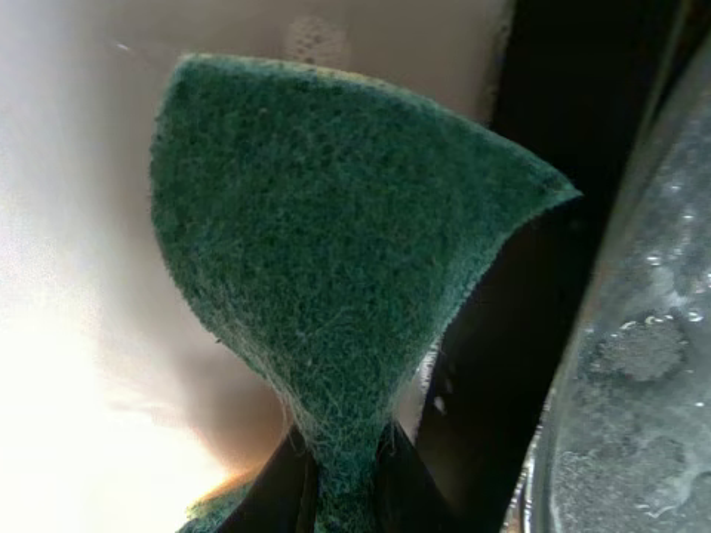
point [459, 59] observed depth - 0.10 m
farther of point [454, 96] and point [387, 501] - point [454, 96]
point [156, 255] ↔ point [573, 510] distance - 0.15 m
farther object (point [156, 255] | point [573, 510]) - point [573, 510]
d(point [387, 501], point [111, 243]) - 0.08 m
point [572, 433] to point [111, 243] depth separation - 0.04 m
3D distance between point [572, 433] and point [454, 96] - 0.10 m
